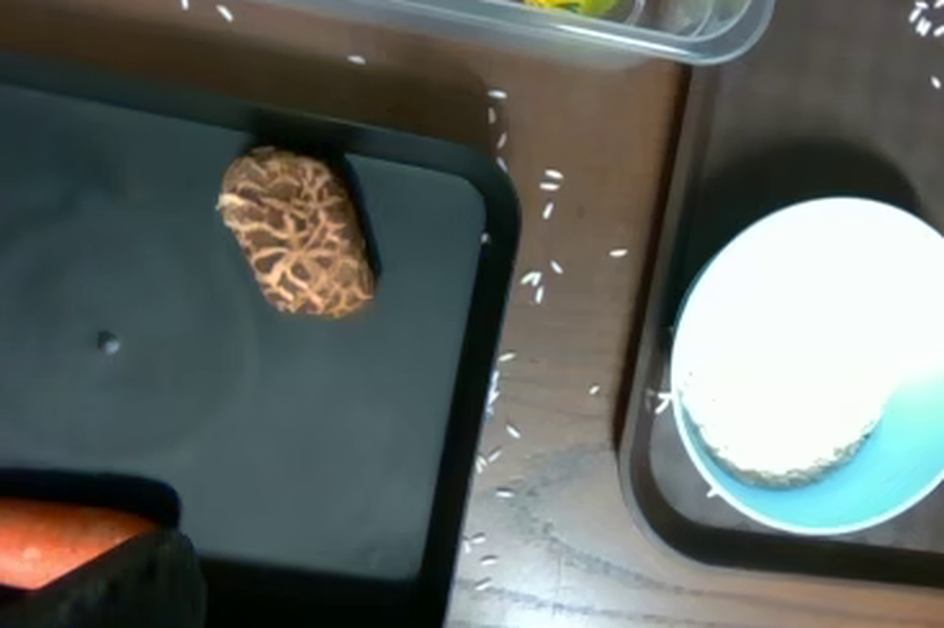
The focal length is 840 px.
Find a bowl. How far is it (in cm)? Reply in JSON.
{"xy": [839, 284], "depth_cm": 32.1}
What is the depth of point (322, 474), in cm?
31.3
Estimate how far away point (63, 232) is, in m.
0.289
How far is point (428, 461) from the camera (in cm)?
31.9
